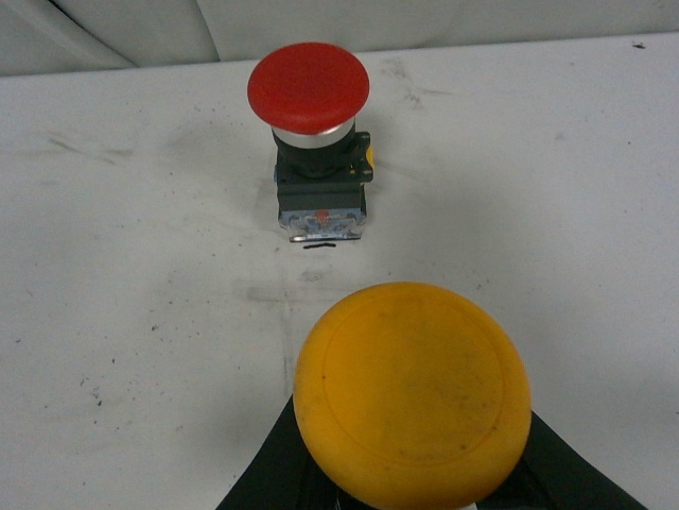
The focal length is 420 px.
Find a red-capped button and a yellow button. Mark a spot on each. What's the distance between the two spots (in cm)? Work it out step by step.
Red-capped button: at (308, 87), depth ~ 12.9 cm
Yellow button: at (411, 397), depth ~ 6.4 cm
Gap across the image ~ 7.6 cm
Depth gap = 12.9 - 6.4 = 6.5 cm
Distance = sqrt(gap across the image**2 + depth gap**2) = sqrt(7.6**2 + 6.5**2) = 10.0 cm
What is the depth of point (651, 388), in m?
0.155
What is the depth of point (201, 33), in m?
0.228
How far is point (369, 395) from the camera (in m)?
0.065
